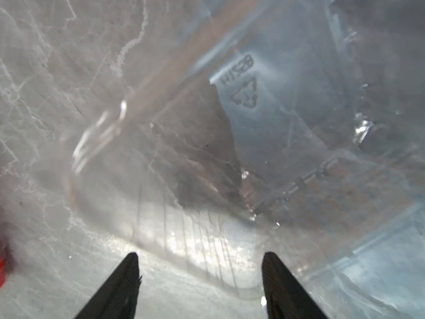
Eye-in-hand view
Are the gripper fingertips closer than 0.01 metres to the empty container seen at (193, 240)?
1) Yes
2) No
2
